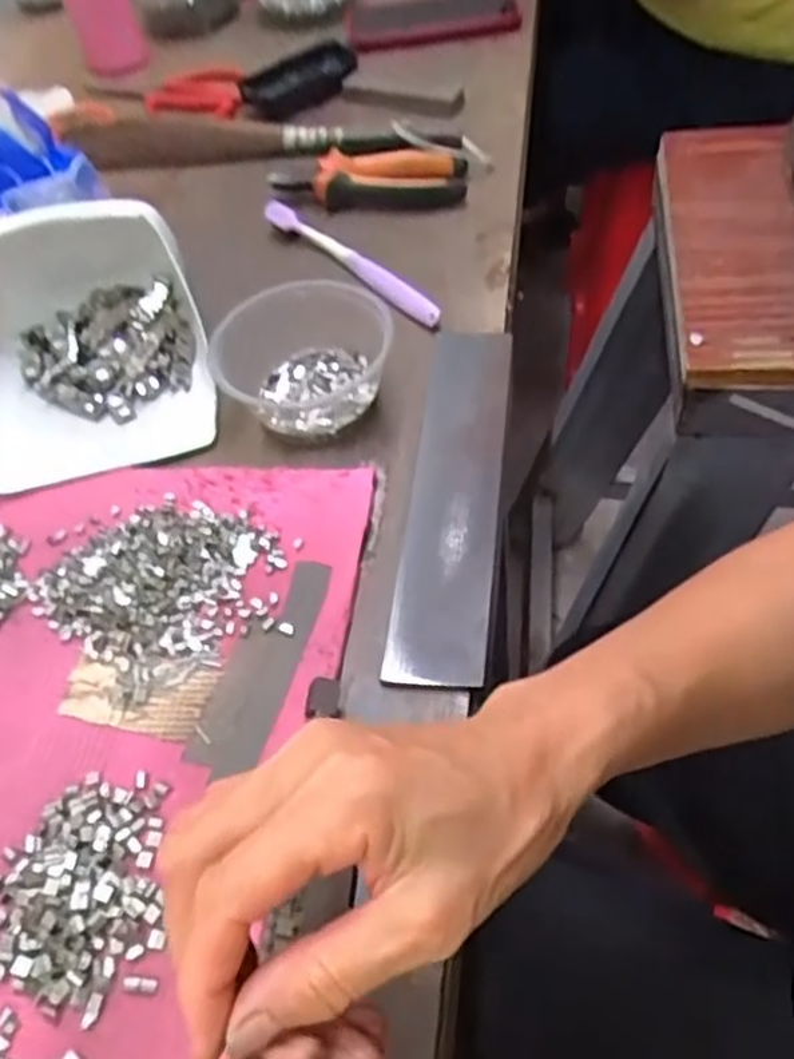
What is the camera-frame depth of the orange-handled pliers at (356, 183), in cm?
64.7
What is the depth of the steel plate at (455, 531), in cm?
46.8
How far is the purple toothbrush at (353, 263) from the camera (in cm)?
59.4
